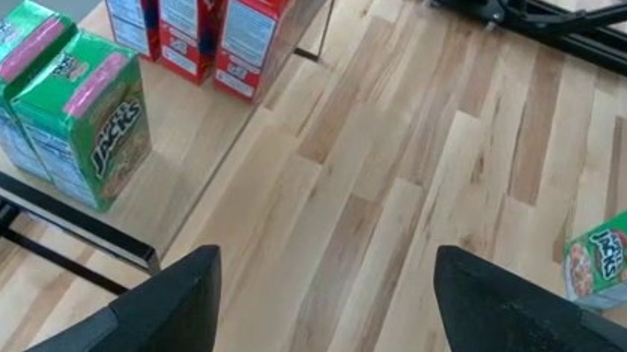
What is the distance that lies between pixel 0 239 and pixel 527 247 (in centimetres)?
59.8

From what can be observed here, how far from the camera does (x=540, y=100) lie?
2.391 feet

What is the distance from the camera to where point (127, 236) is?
0.336 m

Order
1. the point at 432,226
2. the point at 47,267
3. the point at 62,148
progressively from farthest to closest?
the point at 432,226 > the point at 47,267 > the point at 62,148

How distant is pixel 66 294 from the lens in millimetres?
480

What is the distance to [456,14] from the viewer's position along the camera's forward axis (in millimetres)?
793

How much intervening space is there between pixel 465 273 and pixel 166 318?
0.055 metres

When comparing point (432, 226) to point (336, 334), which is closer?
point (336, 334)

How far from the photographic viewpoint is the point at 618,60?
2.552ft

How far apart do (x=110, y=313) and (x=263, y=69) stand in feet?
1.145

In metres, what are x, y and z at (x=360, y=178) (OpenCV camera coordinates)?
(0.057, 0.003, 0.608)

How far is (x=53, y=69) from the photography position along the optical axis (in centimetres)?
28.9

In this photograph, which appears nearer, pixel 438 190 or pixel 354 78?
pixel 438 190

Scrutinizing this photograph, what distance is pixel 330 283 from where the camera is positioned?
0.534 metres

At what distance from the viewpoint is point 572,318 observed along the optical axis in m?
0.072

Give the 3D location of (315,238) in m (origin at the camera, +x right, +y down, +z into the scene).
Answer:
(0.001, 0.072, 0.558)

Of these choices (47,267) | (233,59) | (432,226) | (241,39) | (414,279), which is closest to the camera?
(241,39)

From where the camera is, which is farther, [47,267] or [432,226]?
[432,226]

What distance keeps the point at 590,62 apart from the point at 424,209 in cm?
41.8

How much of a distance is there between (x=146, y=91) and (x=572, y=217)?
1.758 ft

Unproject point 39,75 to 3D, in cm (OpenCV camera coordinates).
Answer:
(-16.6, -6.0, 28.6)

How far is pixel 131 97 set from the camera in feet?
1.090

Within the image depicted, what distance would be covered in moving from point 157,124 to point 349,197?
257 mm
